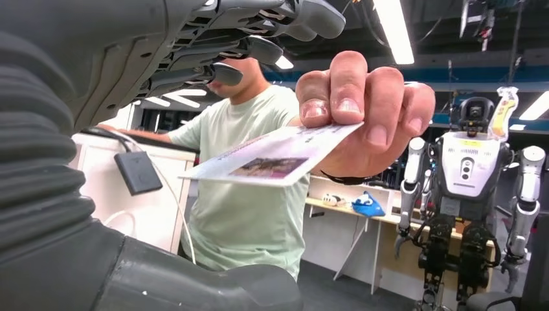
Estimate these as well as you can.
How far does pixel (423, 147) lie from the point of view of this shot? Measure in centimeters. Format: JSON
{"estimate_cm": 165.6}
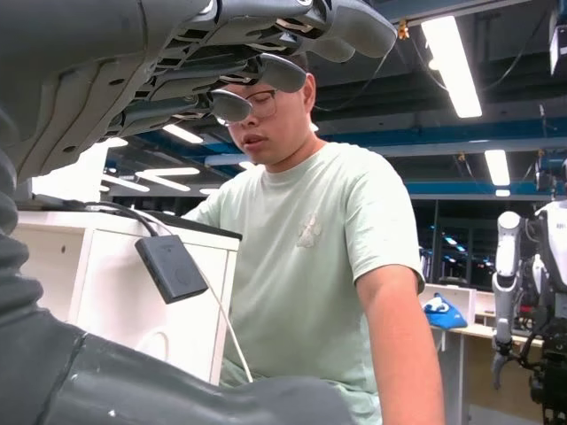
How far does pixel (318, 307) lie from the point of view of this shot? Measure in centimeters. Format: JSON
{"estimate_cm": 64.8}
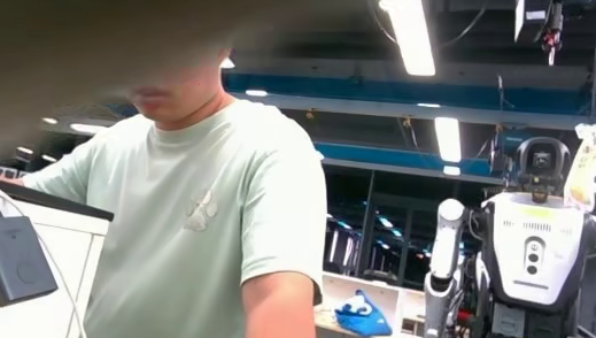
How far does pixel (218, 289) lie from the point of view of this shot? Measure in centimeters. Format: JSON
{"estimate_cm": 66.8}
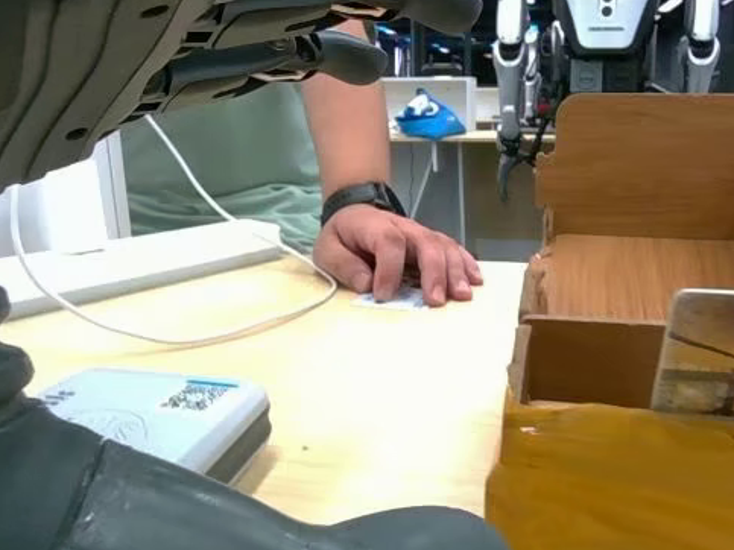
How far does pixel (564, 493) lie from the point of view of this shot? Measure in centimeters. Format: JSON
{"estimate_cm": 14.5}
